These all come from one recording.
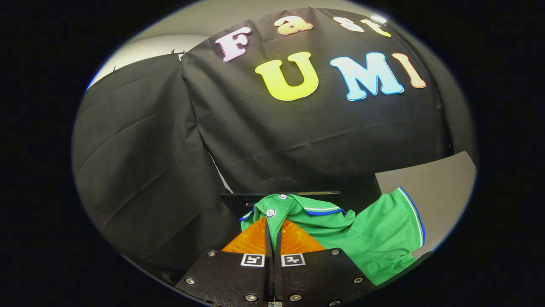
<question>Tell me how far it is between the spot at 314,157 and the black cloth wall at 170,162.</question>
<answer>Just about 81.6 centimeters.</answer>
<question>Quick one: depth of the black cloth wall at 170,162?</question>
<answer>I'd say 60.4 centimeters.</answer>
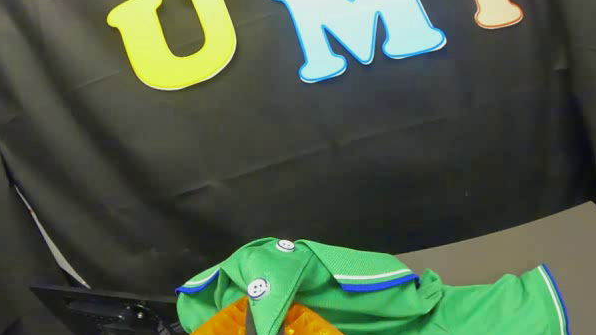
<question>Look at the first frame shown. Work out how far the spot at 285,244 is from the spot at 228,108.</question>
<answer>It's about 81.0 centimeters.</answer>
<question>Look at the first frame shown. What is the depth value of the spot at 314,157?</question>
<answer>It's about 77.5 centimeters away.</answer>
